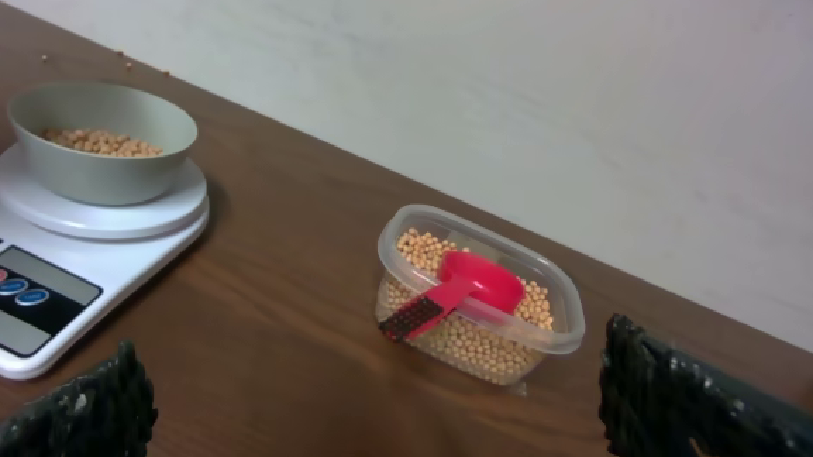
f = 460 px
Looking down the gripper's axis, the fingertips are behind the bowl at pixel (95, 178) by 7.8 in.
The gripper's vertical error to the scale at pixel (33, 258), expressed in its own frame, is 2.7 in down.
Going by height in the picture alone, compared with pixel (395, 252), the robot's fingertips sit lower.
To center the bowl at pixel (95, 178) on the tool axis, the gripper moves 6.7 in left and 1.0 in down.
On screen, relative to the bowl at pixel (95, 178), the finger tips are lower.
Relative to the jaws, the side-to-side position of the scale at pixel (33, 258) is 8.0 in left.
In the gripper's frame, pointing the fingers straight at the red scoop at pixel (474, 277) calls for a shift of 3.1 in right and 4.2 in down.
